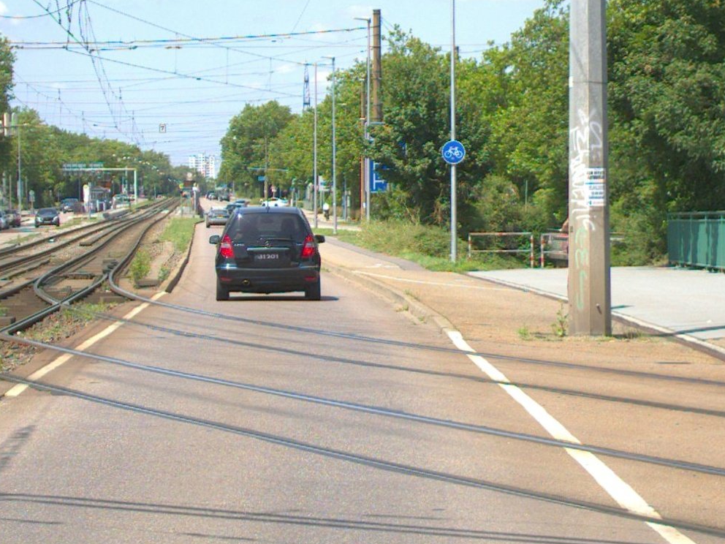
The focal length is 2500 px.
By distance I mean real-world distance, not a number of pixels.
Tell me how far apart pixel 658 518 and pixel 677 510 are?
0.48 feet

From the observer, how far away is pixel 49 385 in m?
21.4

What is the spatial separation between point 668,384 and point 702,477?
6.81 meters

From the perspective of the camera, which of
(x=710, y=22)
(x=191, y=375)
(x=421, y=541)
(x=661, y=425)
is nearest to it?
(x=421, y=541)

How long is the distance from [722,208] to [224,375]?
4162 cm

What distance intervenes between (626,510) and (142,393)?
8.08 meters

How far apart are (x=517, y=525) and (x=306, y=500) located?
1510 mm

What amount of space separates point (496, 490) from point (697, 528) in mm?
1597

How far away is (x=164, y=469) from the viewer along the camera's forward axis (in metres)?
14.7

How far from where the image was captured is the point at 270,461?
1520cm

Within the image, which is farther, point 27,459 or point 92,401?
point 92,401

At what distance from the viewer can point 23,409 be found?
18.9 m

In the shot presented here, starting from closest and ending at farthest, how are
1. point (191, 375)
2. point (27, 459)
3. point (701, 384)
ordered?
point (27, 459)
point (701, 384)
point (191, 375)

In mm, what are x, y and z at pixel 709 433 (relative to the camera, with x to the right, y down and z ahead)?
(2304, 1070, 16685)

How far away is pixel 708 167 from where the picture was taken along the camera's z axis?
2332 inches

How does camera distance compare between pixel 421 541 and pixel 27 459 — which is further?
pixel 27 459

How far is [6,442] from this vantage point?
1615 centimetres

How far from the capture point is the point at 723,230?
185ft

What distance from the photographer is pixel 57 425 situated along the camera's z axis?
17.5 metres

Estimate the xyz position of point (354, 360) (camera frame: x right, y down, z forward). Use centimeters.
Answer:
(-8, 86, 2459)

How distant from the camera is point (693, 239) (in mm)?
62251

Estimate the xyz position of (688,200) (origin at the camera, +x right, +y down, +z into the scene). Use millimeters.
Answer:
(8590, -1870, 65999)
